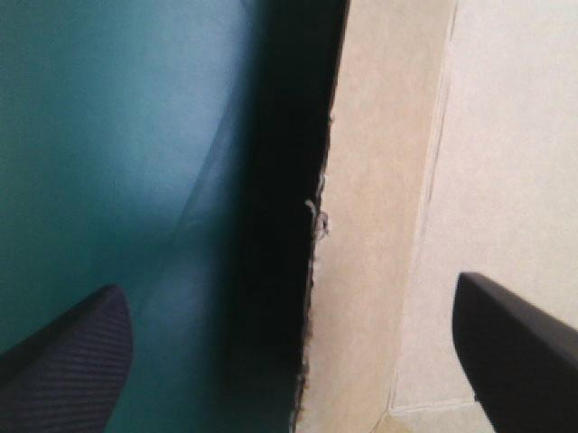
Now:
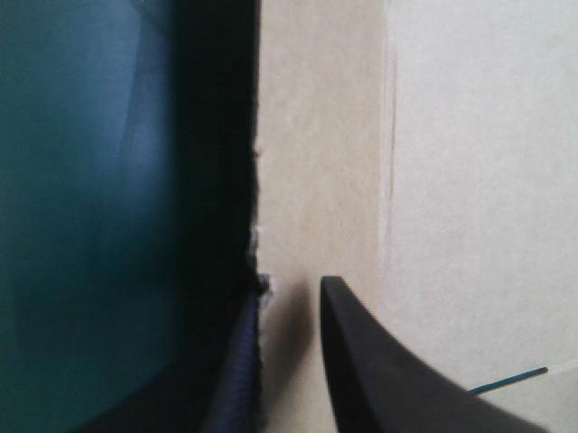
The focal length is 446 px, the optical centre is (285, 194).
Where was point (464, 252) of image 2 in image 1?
[485, 264]
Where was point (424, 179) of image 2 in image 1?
[459, 192]
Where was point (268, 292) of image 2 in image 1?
moved
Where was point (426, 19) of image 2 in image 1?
[478, 56]
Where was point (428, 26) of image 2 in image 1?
[479, 62]
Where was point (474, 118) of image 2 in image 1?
[508, 147]
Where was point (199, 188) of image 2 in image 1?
[276, 164]
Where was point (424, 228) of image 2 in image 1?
[454, 236]
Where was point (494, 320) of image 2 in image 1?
hidden
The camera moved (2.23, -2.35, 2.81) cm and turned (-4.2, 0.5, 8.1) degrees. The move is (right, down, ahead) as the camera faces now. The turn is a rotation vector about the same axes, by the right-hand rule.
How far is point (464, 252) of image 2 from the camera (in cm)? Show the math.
In image 1: (485, 264)
Lens distortion: small
Corrected for the turn = (485, 264) rotated by (4.2, -0.5, -8.1) degrees = (485, 203)
Disparity in y = 203 − 252 = -49 px
Pixels from centre = 203 − 194 = 9 px
Depth = (focal length × move down − pixels from centre × move ahead) / disparity = (446 × (-2.35) − 9 × 2.81) / (-49) = (-1048.1 − 25.29) / (-49) = -1073.39 / (-49) = 21.9 cm
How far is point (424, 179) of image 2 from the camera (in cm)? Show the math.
In image 1: (459, 192)
Lens distortion: small
Corrected for the turn = (459, 192) rotated by (4.2, -0.5, -8.1) degrees = (451, 135)
Disparity in y = 135 − 179 = -44 px
Pixels from centre = 135 − 194 = -59 px
Depth = (focal length × move down − pixels from centre × move ahead) / disparity = (446 × (-2.35) − (-59) × 2.81) / (-44) = (-1048.1 − (-165.79)) / (-44) = -882.31 / (-44) = 20.1 cm
